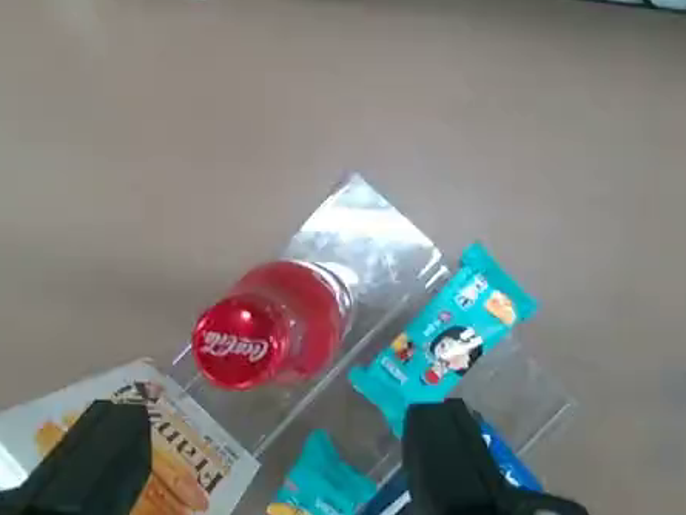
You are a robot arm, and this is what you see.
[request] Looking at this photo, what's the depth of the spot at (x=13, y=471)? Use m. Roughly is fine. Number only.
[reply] 0.21
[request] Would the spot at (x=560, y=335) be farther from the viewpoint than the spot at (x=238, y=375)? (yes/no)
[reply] Yes.
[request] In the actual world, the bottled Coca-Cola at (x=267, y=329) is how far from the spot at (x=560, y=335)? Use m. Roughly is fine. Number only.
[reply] 0.38
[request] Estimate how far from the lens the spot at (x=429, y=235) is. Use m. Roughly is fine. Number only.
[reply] 0.51
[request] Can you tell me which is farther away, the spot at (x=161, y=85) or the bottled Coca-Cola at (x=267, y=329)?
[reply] spot at (x=161, y=85)
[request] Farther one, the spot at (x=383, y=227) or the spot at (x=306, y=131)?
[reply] spot at (x=306, y=131)
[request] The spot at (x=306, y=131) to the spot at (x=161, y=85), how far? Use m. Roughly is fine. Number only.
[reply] 0.14
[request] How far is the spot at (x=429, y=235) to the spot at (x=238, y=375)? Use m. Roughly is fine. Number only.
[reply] 0.35
